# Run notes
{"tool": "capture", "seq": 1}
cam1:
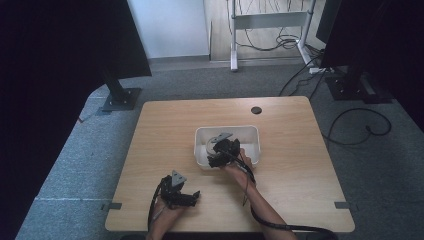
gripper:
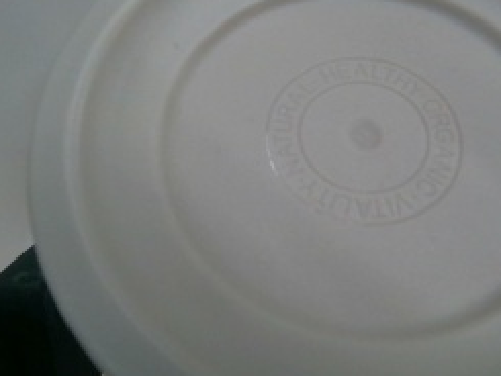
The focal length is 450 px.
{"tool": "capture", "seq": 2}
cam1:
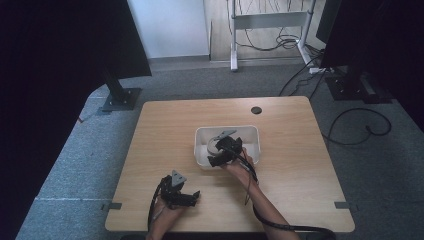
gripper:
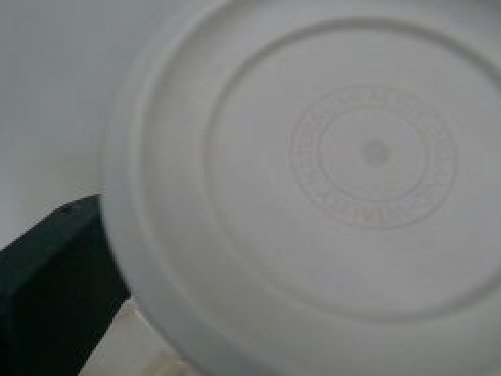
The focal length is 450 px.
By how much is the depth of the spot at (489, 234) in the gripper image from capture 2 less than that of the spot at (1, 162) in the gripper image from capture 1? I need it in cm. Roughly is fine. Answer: 9 cm.
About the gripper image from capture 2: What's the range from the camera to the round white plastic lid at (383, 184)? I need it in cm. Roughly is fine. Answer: Approx. 6 cm.
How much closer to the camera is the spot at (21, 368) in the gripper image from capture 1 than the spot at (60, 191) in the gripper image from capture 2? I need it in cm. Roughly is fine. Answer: 7 cm.
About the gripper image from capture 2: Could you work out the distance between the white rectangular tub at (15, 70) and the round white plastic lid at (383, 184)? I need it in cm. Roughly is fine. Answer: Approx. 9 cm.
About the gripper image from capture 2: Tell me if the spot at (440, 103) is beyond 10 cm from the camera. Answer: No.
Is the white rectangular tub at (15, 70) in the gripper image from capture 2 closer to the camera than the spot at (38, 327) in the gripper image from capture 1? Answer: No.
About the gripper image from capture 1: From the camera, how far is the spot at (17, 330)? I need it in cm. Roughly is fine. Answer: Approx. 7 cm.
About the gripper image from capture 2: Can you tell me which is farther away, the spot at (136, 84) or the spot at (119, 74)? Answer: The spot at (119, 74).
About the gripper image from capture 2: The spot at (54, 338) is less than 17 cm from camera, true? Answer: Yes.
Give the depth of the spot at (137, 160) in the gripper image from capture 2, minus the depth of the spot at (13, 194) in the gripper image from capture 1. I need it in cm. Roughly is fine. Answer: -8 cm.
